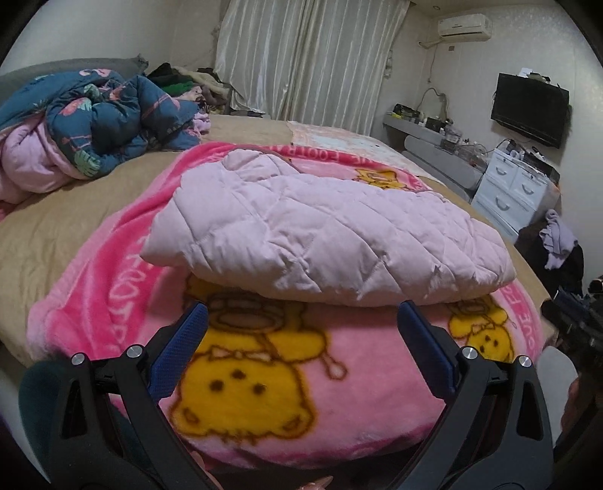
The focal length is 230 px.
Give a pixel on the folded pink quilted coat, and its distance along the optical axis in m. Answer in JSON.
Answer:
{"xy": [324, 241], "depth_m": 0.244}

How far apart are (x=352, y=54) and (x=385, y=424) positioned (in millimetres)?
3255

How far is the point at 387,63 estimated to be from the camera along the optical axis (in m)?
2.263

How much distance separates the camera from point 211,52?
1.977 meters

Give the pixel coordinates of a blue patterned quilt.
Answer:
(109, 113)

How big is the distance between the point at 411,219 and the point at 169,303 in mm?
348

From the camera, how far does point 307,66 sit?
7.345 feet

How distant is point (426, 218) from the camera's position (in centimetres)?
33.1

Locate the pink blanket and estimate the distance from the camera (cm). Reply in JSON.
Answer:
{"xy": [264, 377], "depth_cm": 20.6}

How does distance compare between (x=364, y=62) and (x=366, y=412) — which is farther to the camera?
(x=364, y=62)

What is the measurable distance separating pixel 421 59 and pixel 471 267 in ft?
11.484

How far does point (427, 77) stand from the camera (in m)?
2.242

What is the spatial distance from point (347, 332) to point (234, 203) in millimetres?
201

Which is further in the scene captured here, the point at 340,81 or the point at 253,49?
the point at 340,81

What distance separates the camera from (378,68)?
7.450 ft

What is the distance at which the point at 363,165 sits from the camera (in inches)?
33.15

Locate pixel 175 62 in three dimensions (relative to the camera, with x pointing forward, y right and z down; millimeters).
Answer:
(1933, -1572, -2213)

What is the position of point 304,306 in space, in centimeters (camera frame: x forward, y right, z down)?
(28.1, 0.4, 8.3)

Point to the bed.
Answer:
[45, 226]

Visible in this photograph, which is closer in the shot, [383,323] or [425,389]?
[425,389]

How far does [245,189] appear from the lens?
0.969ft
